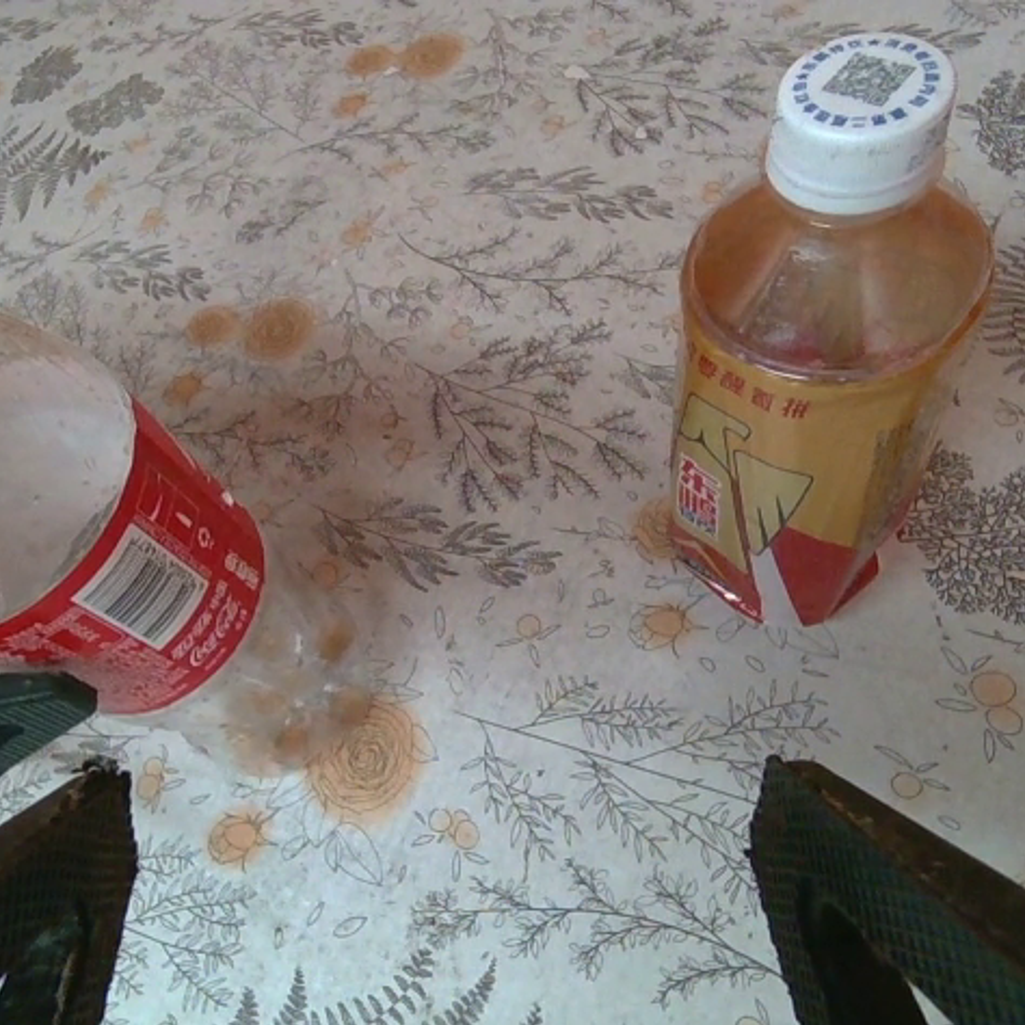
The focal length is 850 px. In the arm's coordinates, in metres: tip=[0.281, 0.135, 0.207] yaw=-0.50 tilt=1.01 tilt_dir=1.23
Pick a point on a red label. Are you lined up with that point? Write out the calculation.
Red label: pixel (148, 617)
Where the gripper would land, going straight down: (602, 935)
Offset right in the picture: about -0.085 m
Offset up in the picture: about 0.060 m
Picture right, in the arm's axes = (cos(yaw), sin(yaw)) = (cos(-0.50), sin(-0.50)) = (0.878, -0.479)
Picture up, in the arm's axes = (-sin(yaw), cos(yaw)) = (0.479, 0.878)
Move = offset right * picture right + offset up * picture up = -0.085 * (0.878, -0.479) + 0.060 * (0.479, 0.878) = (-0.046, 0.093) m
New position = tip + move = (0.281, 0.135) + (-0.046, 0.093) = (0.235, 0.228) m
Distance to move = sqrt((-0.046)^2 + 0.093^2) = 0.104 m
Lined up (within 0.02 m)? 0.104 >= 0.02, so no
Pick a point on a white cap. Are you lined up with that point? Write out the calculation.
White cap: pixel (863, 107)
Where the gripper would land, going straight down: (602, 935)
Offset right in the picture: about 0.075 m
Offset up in the picture: about 0.116 m
Picture right, in the arm's axes = (cos(yaw), sin(yaw)) = (cos(-0.50), sin(-0.50)) = (0.878, -0.479)
Picture up, in the arm's axes = (-sin(yaw), cos(yaw)) = (0.479, 0.878)
Move = offset right * picture right + offset up * picture up = 0.075 * (0.878, -0.479) + 0.116 * (0.479, 0.878) = (0.121, 0.066) m
New position = tip + move = (0.281, 0.135) + (0.121, 0.066) = (0.402, 0.201) m
Distance to move = sqrt(0.121^2 + 0.066^2) = 0.138 m
Lined up (within 0.02 m)? 0.138 >= 0.02, so no
